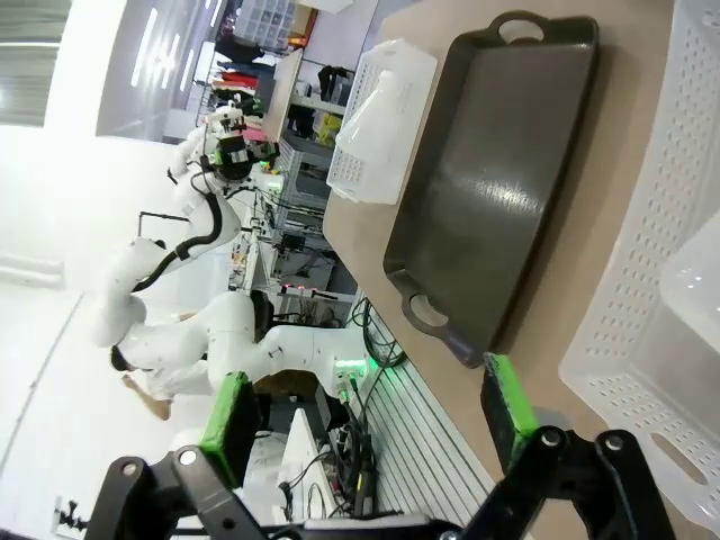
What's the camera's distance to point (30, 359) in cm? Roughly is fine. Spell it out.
two hundred sixty-four centimetres

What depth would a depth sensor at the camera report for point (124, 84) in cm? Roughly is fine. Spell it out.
four hundred centimetres

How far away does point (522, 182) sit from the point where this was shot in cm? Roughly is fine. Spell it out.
forty-one centimetres

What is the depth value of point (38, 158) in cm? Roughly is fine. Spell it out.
three hundred twenty-five centimetres

